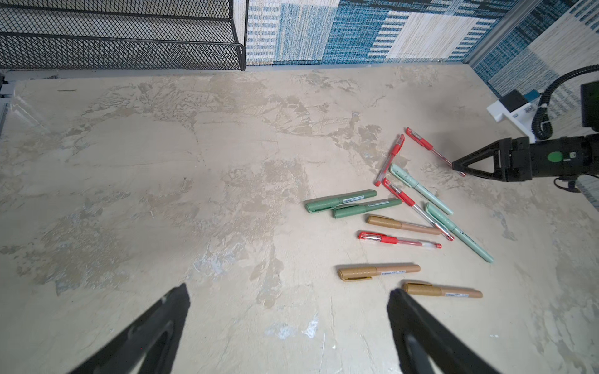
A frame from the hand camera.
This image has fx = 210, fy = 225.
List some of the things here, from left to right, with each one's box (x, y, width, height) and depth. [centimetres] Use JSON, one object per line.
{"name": "dark green pen", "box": [305, 190, 72, 23], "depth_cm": 33.8}
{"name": "dark green pen", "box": [333, 199, 69, 19], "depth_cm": 34.0}
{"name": "brown pen", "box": [338, 265, 83, 16], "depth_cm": 30.2}
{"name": "brown pen", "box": [367, 215, 74, 20], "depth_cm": 34.8}
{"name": "light green pen", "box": [389, 164, 64, 51], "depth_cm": 40.7}
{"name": "brown pen", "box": [402, 283, 81, 15], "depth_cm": 31.2}
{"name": "light green pen", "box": [425, 203, 69, 60], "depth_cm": 38.0}

